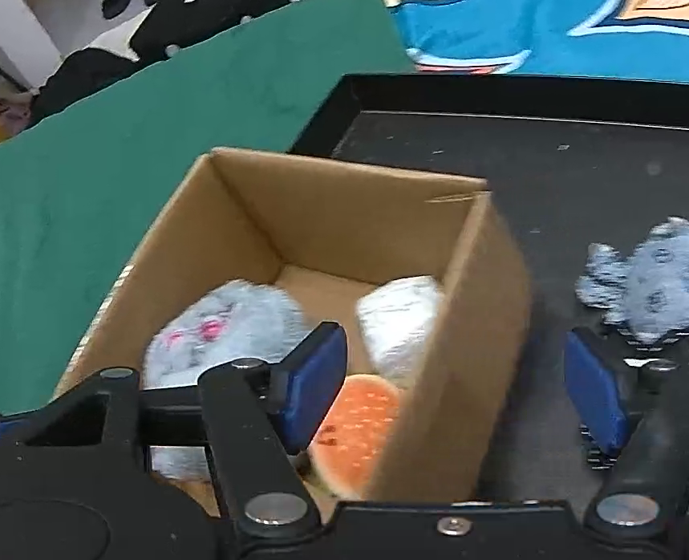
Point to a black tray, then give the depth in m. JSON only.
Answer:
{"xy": [678, 160], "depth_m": 0.288}

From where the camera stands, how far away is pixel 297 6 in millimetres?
528

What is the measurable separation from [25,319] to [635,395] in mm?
487

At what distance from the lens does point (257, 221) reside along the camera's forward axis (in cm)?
32.5

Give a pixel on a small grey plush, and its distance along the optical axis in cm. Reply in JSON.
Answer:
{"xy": [654, 277], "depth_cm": 24.3}

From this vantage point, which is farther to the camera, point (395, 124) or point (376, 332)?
point (395, 124)

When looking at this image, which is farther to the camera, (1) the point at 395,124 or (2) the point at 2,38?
(2) the point at 2,38

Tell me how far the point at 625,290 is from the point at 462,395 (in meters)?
0.10

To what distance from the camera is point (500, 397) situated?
0.804ft

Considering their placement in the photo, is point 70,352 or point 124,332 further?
point 70,352

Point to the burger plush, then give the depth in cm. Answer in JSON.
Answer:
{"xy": [358, 418], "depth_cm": 25.0}

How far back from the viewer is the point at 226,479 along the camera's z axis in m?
0.07

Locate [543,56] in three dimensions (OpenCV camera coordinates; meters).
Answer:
(0.135, -0.154, 0.375)

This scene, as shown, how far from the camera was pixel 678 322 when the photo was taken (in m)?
0.23

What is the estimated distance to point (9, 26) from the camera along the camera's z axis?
148.3 cm

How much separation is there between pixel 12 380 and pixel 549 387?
1.305 feet

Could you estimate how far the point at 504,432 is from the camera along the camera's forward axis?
0.852ft

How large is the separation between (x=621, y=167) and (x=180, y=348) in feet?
0.82

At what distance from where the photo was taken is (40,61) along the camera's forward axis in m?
1.63

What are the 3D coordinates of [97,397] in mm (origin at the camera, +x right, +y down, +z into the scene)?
(-41, 20, 90)
